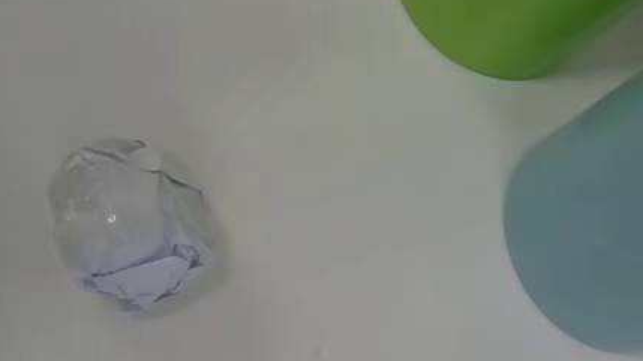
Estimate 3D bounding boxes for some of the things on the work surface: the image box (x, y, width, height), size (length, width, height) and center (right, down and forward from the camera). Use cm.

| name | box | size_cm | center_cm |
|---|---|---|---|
| crumpled paper ball | [49, 138, 165, 172] | [6.9, 6.5, 6.7] | [-8.8, 2.4, 27.2] |

